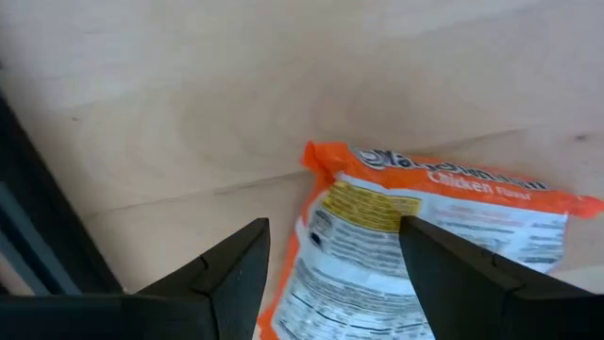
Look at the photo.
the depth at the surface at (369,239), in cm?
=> approx. 11.0 centimetres
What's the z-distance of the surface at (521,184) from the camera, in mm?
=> approx. 117 millimetres
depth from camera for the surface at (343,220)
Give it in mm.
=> approx. 110 millimetres
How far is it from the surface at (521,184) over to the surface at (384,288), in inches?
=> approx. 2.6 inches
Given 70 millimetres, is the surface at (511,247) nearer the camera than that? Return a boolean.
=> false
